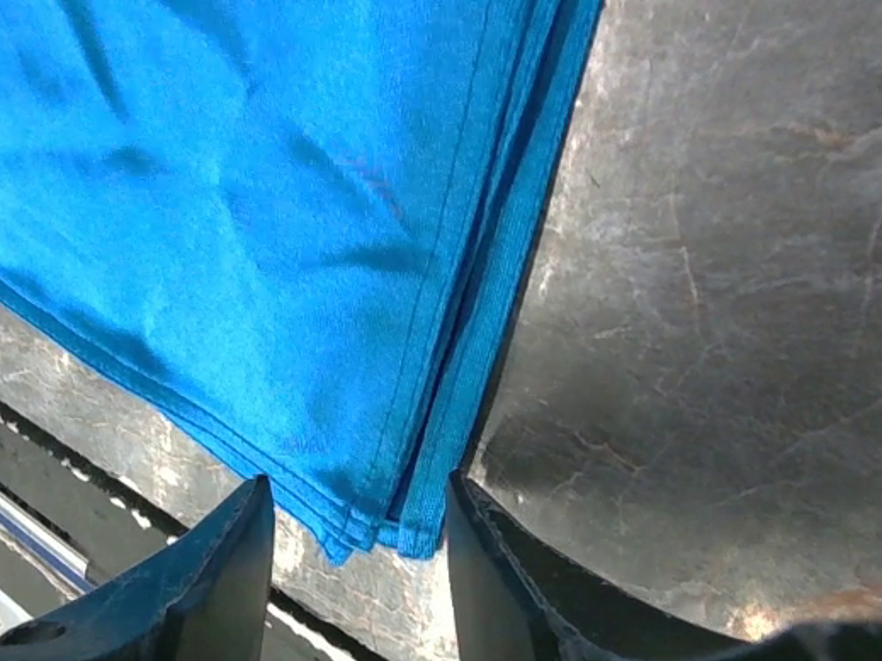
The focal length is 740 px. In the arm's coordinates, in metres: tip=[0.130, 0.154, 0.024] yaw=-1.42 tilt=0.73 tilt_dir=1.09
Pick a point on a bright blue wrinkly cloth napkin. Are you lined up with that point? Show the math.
Bright blue wrinkly cloth napkin: at (228, 179)
Going straight down, the gripper lands at: (394, 465)
Error right in the picture ≈ -0.045 m
Error up in the picture ≈ 0.055 m
Picture right, in the arm's axes = (cos(yaw), sin(yaw)) = (cos(-1.42), sin(-1.42)) = (0.150, -0.989)
Picture up, in the arm's axes = (-sin(yaw), cos(yaw)) = (0.989, 0.150)
Move = error right · picture right + error up · picture up = -0.045 · (0.150, -0.989) + 0.055 · (0.989, 0.150) = (0.048, 0.053) m
Goal = tip + move = (0.130, 0.154) + (0.048, 0.053) = (0.178, 0.207) m
Distance to move = √(0.048² + 0.053²) = 0.072 m
Lined up (within 0.02 m)? 0.072 ≥ 0.02, so no
